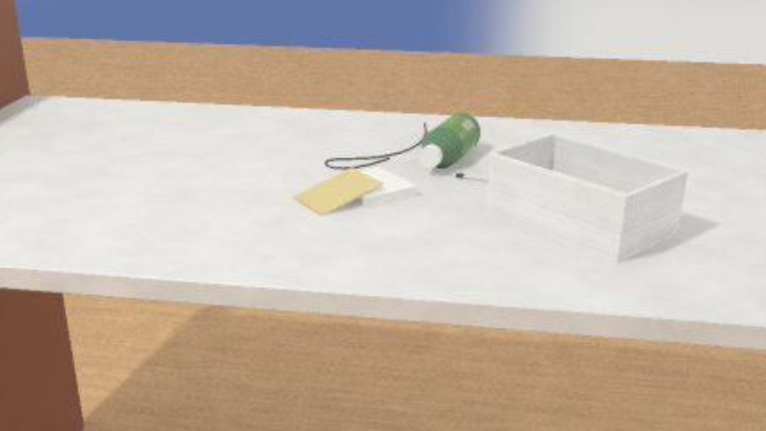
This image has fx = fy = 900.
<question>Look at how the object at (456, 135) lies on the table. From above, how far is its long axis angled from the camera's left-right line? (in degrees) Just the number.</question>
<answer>66</answer>
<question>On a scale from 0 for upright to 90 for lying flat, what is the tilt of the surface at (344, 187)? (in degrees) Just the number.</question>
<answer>76</answer>
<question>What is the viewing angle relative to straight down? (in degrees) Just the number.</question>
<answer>68</answer>
